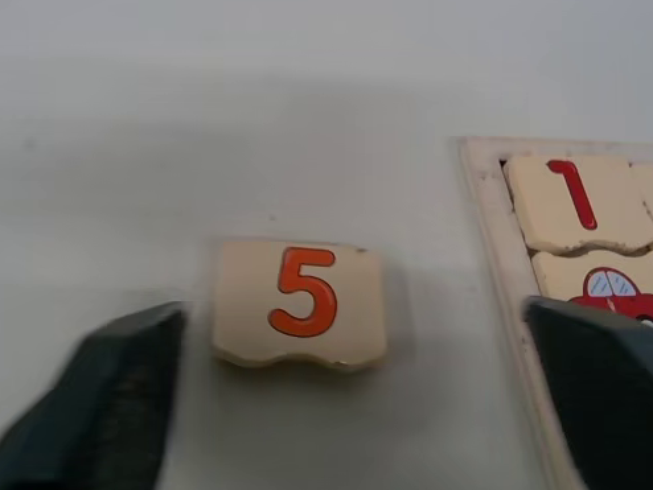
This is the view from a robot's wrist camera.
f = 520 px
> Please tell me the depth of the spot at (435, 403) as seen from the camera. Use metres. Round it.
0.11
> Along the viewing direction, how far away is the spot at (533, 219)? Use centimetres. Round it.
13
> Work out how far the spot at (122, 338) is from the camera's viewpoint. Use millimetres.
73
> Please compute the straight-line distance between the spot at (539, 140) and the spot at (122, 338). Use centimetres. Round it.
12
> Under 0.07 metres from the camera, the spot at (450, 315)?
No.
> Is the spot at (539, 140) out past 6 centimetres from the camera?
Yes.
